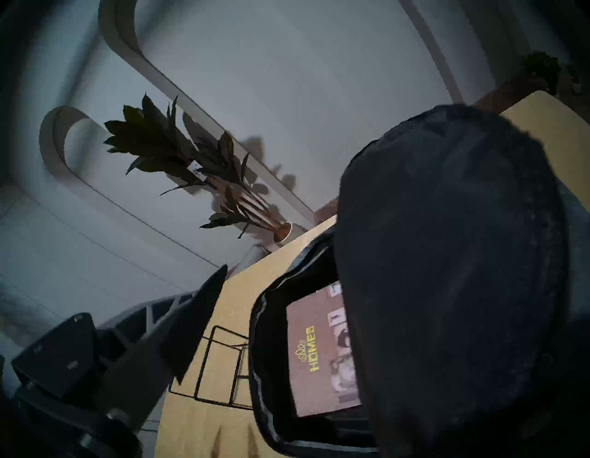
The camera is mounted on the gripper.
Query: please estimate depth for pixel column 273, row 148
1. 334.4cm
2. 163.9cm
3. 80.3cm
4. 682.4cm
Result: 2. 163.9cm
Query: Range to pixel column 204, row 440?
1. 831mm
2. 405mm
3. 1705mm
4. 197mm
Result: 2. 405mm
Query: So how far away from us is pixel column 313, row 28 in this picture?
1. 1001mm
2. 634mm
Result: 1. 1001mm
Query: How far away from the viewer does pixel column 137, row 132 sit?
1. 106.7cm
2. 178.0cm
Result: 1. 106.7cm
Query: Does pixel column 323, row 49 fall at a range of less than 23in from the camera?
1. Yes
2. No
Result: 2. No
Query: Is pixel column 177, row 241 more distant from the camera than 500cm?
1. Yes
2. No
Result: 2. No
